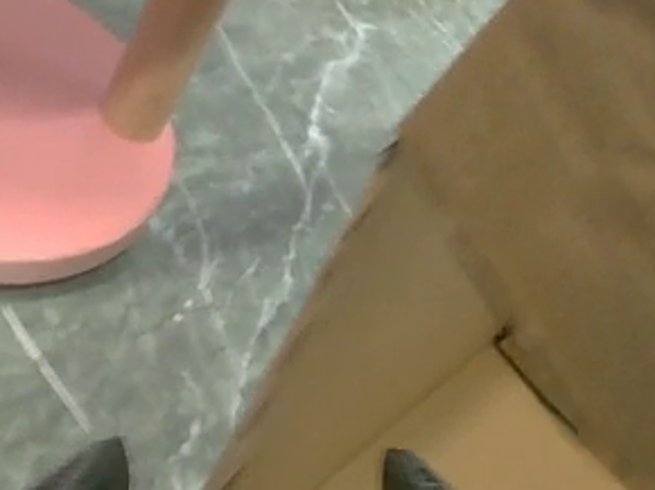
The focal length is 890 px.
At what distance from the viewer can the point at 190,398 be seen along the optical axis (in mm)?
367

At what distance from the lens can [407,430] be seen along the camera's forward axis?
0.396 m

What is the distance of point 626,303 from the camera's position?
0.329 ft

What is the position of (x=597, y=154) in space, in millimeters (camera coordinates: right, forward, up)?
(29, 99, 10)

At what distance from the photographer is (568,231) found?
0.103 meters

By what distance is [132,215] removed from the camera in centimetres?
37.7

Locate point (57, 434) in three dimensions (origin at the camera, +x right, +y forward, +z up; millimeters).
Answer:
(-102, 326, -72)

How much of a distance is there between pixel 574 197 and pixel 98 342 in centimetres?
29.1

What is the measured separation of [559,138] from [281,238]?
360 millimetres

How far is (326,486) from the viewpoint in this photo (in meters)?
0.358

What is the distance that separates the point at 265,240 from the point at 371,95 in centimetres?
17.2

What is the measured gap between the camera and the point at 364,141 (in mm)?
549

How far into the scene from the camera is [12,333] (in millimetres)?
344

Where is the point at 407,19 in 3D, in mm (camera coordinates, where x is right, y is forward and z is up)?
(58, 675, 163)

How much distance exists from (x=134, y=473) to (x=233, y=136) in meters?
0.217

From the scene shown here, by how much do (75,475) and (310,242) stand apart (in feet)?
1.147

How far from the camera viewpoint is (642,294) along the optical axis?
9.9 centimetres

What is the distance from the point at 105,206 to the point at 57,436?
100mm
